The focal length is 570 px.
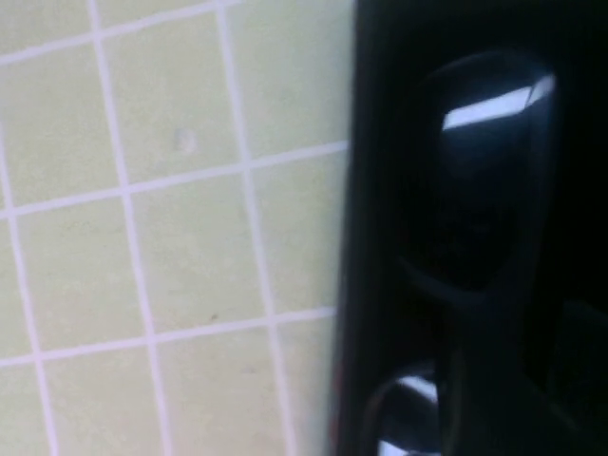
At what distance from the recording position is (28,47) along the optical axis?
192 millimetres

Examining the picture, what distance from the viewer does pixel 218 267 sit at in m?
0.19

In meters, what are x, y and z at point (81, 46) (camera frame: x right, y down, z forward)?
(-0.072, -0.064, 0.190)

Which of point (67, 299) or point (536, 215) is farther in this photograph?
point (67, 299)

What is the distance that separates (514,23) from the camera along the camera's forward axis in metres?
0.15

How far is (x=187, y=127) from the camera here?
0.19 metres

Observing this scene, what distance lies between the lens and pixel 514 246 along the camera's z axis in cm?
15.6

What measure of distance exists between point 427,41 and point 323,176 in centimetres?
4.9

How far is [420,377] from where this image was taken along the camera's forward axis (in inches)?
6.54

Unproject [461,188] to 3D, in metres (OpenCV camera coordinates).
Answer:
(0.044, -0.014, 0.160)

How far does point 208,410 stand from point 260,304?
0.128ft

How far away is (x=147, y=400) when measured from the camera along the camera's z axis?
19.0 cm

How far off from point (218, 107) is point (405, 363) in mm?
98

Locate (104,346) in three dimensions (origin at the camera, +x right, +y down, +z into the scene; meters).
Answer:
(-0.065, 0.035, 0.192)

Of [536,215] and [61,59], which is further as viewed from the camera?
[61,59]

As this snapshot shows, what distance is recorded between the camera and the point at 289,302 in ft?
0.60

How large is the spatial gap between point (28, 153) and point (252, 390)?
108 millimetres

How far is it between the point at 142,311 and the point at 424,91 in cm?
11.1

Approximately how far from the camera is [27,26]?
0.631ft

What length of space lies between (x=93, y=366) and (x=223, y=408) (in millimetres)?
46
